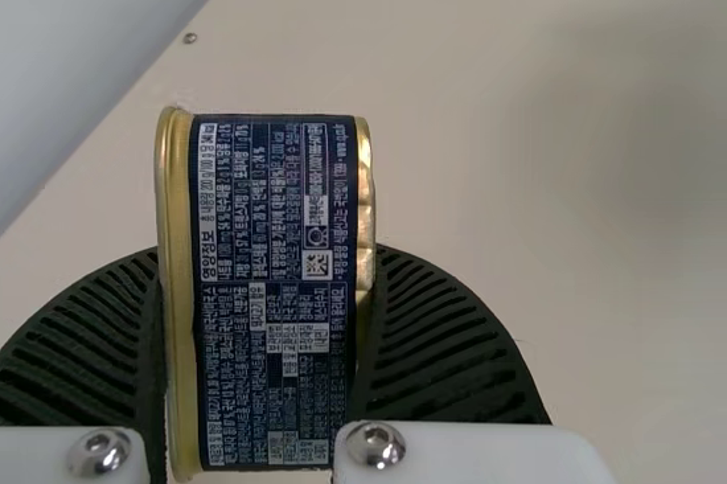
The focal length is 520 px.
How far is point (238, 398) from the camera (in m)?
0.115
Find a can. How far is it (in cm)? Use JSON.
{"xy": [274, 291], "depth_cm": 11.2}
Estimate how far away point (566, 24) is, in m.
0.399
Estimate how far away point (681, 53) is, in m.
0.363
